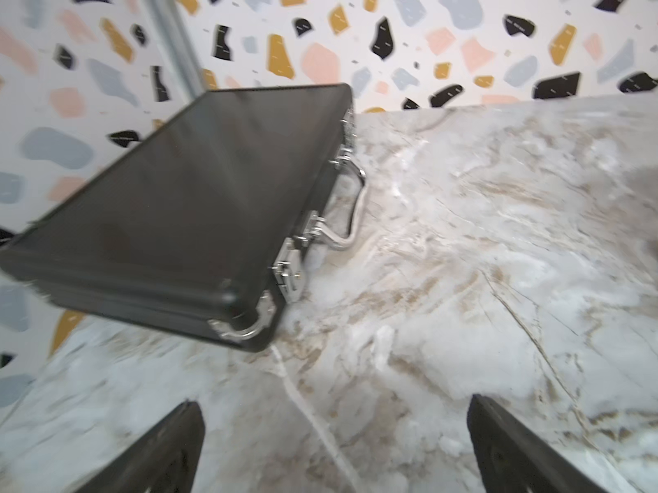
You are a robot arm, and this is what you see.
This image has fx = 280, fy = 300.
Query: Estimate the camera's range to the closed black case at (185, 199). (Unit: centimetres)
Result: 21.2cm
